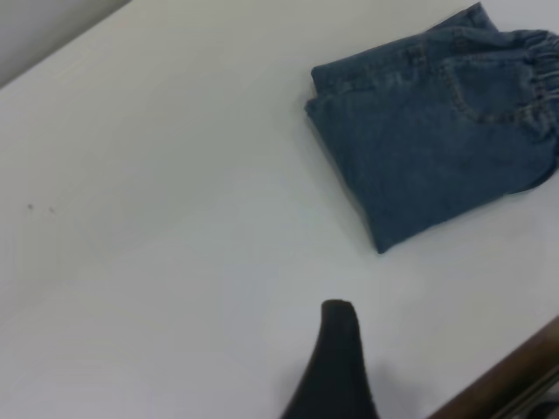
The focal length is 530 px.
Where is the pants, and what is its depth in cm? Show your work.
Position in the image: (428, 132)
Endpoints: (415, 35), (487, 202)
Size in pixels = sqrt((487 - 415)**2 + (202 - 35)**2) = 182 px
Real size ~ 18.4 cm
Distance from the camera = focal length * real size / size in pixels = 530 * 18.4 / 182 = 53.6 cm
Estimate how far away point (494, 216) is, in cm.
55.4
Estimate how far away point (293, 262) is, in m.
0.540
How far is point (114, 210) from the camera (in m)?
0.556
